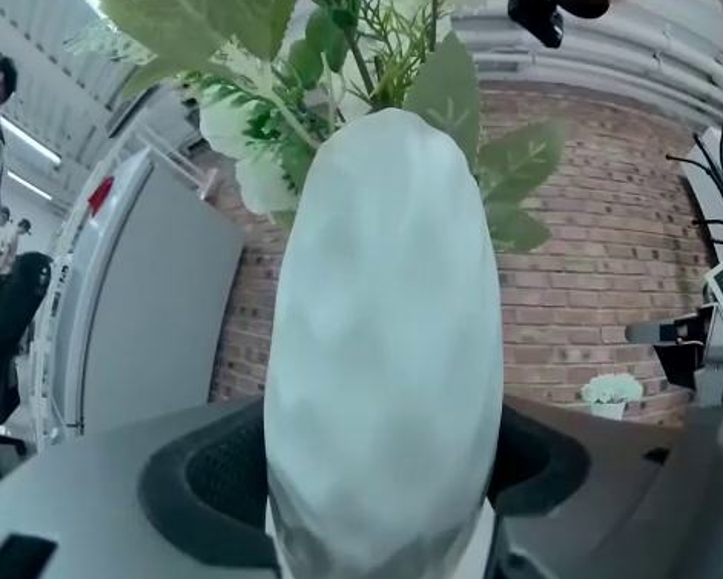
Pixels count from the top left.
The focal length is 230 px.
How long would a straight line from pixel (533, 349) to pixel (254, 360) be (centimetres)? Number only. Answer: 97.3
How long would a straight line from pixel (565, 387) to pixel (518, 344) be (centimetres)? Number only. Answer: 20.0
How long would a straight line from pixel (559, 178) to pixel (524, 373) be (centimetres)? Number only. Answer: 74.6
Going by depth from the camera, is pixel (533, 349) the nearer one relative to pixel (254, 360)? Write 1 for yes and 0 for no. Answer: 1
